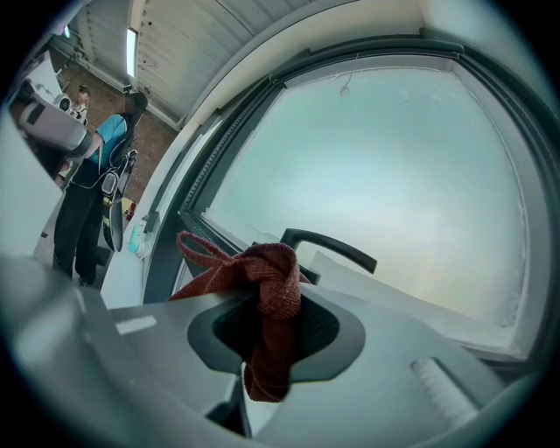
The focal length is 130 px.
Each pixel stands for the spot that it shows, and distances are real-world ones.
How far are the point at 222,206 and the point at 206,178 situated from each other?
0.131m

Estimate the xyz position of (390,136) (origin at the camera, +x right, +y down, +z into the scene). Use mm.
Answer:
(203, -154, 177)

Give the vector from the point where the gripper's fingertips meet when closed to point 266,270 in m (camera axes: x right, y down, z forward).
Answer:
(-0.002, -0.021, -0.026)

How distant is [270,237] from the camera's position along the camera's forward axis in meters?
0.241

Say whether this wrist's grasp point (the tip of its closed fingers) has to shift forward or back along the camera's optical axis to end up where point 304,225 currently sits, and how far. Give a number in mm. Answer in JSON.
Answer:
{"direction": "forward", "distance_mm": 108}

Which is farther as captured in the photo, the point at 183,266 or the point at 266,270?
the point at 183,266

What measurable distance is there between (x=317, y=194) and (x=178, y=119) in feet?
13.640

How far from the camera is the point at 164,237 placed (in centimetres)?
38.6

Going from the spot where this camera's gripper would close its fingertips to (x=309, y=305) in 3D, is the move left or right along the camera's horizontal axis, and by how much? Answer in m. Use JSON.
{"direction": "right", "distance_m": 0.025}

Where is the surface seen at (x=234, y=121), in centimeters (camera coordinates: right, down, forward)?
(-18.6, -40.3, 45.3)

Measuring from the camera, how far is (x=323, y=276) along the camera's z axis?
16.7 cm

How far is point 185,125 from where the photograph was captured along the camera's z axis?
2.152 metres

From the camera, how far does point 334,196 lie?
0.666ft

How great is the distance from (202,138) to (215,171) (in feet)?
5.982

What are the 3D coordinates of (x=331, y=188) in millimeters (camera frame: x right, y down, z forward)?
(85, -52, 211)

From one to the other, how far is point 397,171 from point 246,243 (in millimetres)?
303

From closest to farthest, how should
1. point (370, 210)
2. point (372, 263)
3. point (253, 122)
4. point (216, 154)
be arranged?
point (372, 263) < point (370, 210) < point (216, 154) < point (253, 122)

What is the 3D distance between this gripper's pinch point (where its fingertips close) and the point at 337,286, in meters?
0.099

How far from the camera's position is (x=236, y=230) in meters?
0.307

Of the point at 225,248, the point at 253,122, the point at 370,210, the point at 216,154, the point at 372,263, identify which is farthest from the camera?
the point at 253,122

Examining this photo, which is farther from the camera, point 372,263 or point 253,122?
point 253,122

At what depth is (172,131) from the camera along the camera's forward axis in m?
2.425

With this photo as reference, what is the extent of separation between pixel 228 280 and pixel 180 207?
44.5 cm

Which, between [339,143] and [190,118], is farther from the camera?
[190,118]

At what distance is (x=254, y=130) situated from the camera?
0.494 m

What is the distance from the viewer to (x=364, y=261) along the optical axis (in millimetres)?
111

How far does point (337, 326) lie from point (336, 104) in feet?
1.528
